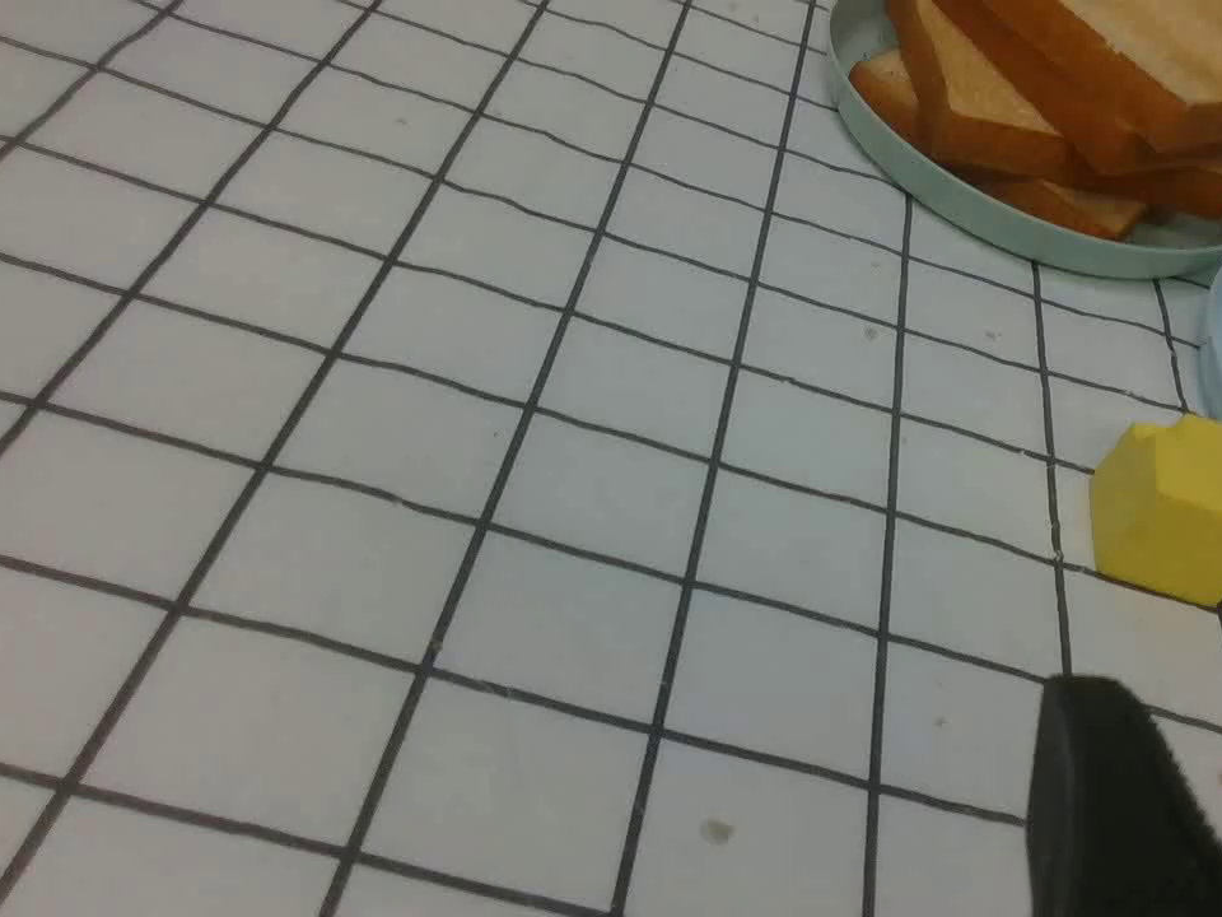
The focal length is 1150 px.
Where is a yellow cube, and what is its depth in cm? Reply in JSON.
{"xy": [1184, 492], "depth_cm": 28.4}
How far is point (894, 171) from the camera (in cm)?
40.5
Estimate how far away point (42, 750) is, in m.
0.199
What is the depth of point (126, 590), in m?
0.224
